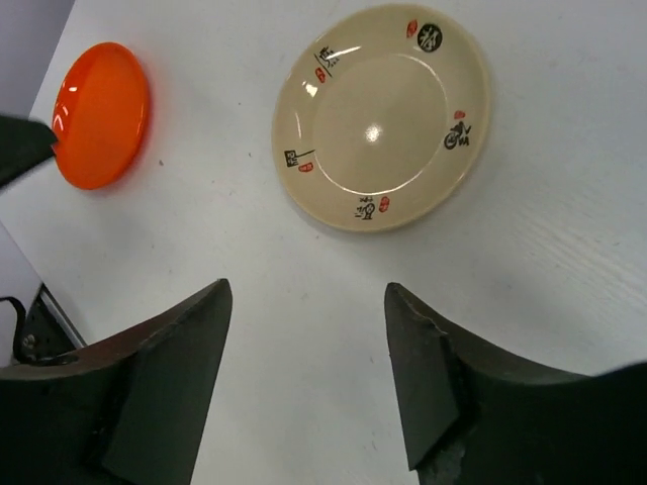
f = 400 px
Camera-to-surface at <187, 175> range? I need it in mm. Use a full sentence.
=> The surface at <187, 175> sits 358 mm from the camera.
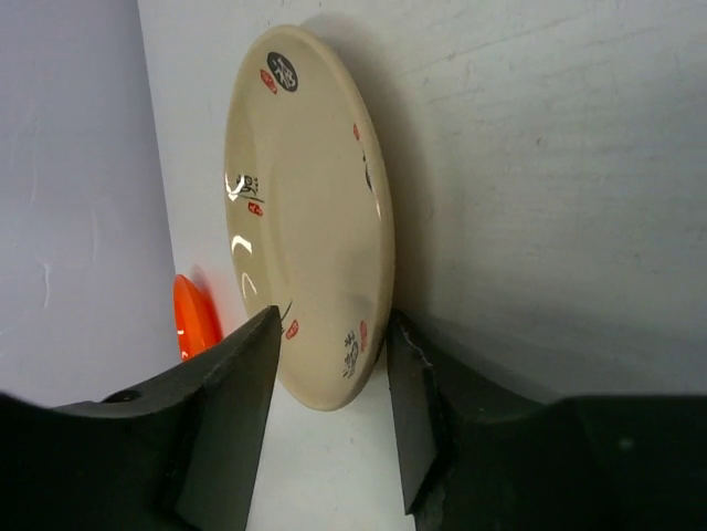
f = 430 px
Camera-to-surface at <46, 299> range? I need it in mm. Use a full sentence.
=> The surface at <46, 299> sits 523 mm from the camera.
